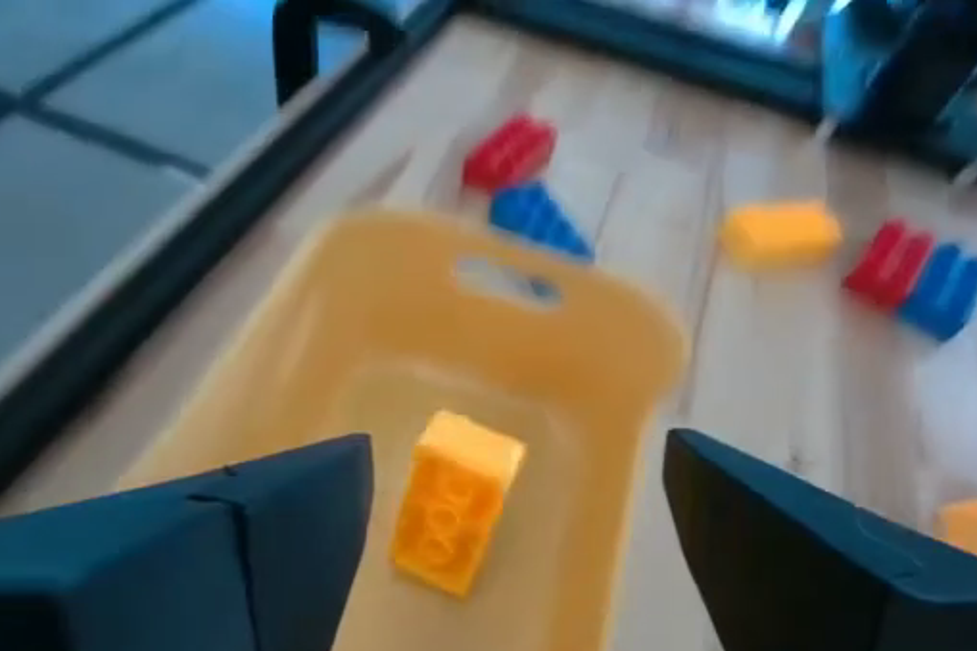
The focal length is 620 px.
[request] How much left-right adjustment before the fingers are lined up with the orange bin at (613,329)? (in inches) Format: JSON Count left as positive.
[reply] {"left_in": -1.8}
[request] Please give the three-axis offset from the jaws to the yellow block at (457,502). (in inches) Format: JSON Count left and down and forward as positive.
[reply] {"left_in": 0.5, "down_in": 2.5, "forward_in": 3.2}
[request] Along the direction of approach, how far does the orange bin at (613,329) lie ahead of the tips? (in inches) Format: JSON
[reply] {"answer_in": 5.1}
